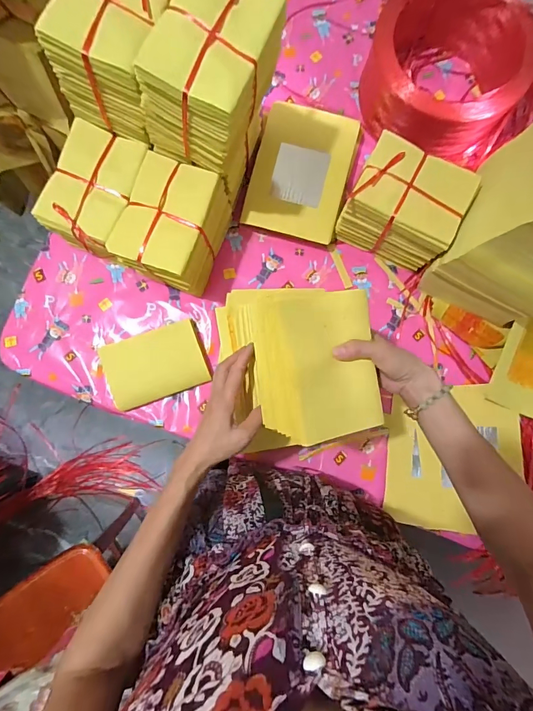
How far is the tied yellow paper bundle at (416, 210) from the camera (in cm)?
61.4
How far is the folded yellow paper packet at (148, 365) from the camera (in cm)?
63.3
